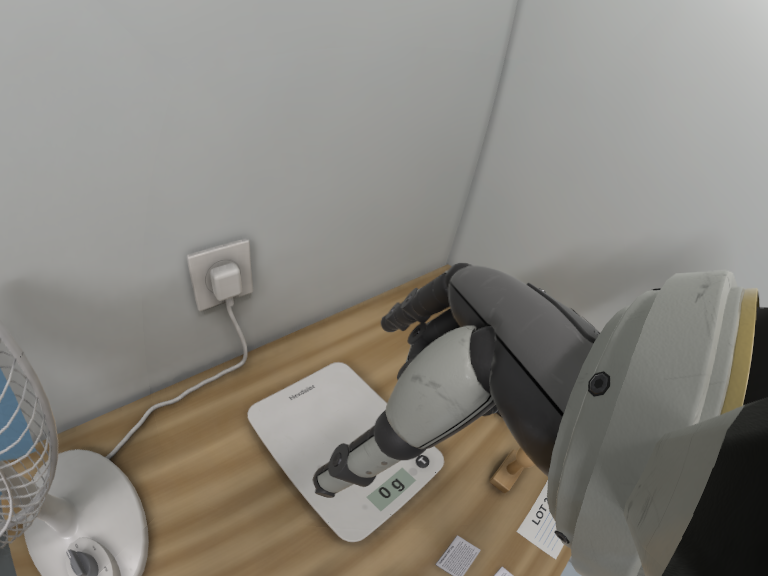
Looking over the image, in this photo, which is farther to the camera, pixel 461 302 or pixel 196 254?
pixel 196 254

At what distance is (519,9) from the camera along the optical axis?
1.410 feet

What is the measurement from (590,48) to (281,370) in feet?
2.69

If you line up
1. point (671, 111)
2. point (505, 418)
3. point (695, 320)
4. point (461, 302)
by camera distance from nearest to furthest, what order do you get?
point (695, 320) → point (505, 418) → point (461, 302) → point (671, 111)

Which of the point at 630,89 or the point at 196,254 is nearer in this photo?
the point at 196,254

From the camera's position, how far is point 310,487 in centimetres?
29.0

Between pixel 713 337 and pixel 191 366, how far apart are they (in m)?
0.51

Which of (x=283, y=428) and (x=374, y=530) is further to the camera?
(x=283, y=428)

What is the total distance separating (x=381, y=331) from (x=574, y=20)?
753 mm

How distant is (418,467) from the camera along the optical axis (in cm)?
33.4

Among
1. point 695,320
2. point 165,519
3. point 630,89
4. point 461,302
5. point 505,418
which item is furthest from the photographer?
point 630,89

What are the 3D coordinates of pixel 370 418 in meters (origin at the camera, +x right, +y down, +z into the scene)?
(-0.018, 0.173, 0.383)

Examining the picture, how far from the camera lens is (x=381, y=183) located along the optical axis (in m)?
0.49

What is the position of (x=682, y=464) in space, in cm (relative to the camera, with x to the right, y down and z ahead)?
(2.1, 1.2, 1.2)

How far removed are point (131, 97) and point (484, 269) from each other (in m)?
0.32

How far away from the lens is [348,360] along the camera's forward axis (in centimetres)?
48.2

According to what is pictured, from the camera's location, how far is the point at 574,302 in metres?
0.59

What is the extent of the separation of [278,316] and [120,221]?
0.29 meters

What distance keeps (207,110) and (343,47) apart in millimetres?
183

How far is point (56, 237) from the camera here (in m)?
0.18

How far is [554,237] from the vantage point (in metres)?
0.59

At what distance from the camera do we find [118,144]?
0.627 feet

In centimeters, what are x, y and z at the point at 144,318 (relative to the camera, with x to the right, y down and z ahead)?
(-29.8, 3.8, 30.2)
